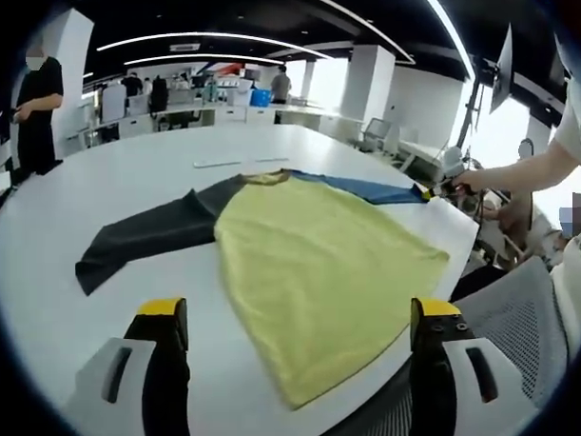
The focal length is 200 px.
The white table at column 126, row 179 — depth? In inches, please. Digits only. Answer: 15.9
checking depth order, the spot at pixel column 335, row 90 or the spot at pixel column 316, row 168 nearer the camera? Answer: spot at pixel column 316, row 168
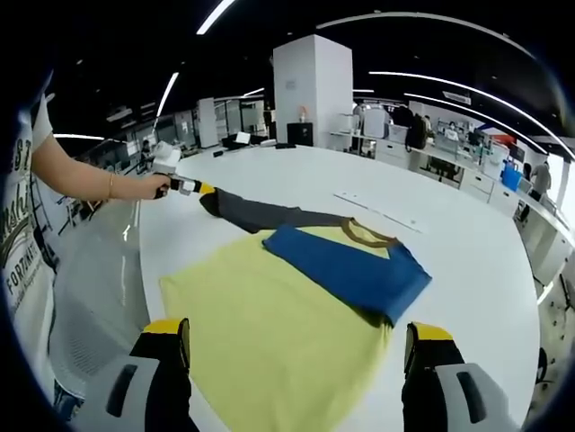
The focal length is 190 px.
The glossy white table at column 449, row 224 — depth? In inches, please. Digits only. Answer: 16.7
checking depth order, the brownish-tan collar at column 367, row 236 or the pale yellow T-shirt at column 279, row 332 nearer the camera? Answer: pale yellow T-shirt
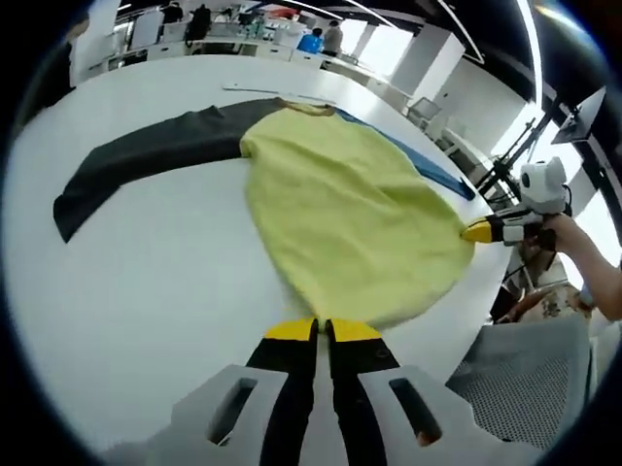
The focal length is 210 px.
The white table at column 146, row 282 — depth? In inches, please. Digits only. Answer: 4.1
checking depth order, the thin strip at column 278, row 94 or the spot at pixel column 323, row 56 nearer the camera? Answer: thin strip at column 278, row 94
